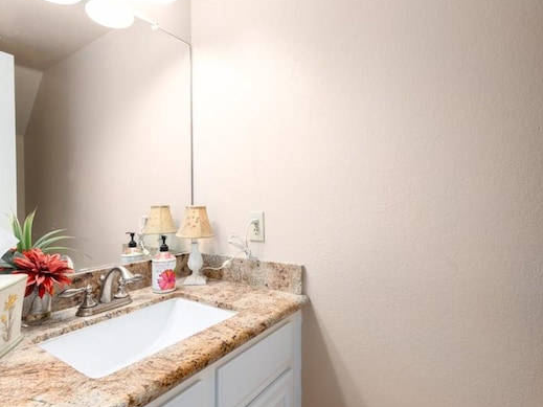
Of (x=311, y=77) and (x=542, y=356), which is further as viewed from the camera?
(x=311, y=77)

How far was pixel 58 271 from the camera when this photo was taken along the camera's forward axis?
0.87m

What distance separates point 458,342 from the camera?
0.90m

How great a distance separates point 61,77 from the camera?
1049 millimetres

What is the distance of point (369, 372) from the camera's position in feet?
3.41

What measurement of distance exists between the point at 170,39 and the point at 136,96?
317 millimetres

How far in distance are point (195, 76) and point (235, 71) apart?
0.81 ft

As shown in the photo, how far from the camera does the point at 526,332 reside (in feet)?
2.67

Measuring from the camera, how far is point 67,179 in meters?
1.06

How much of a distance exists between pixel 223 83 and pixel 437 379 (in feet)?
4.33

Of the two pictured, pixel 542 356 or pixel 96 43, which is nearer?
pixel 542 356

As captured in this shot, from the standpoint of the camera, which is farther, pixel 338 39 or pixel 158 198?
pixel 158 198

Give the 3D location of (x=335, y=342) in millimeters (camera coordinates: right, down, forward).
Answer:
(226, 491, 1103)

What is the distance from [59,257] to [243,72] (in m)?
0.92

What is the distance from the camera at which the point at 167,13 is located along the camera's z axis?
1.36 metres

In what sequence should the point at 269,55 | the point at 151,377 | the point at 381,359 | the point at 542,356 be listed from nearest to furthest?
the point at 151,377 → the point at 542,356 → the point at 381,359 → the point at 269,55

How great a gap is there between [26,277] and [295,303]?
2.52ft

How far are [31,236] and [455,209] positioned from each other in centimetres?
128

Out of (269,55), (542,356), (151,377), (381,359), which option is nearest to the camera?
(151,377)

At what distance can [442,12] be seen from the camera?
890 mm

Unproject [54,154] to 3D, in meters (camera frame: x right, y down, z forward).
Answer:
(-0.71, -0.16, 1.03)

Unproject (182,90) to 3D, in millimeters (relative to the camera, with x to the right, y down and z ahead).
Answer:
(-405, -516, 1417)

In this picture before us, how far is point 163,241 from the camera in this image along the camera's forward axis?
51.8 inches
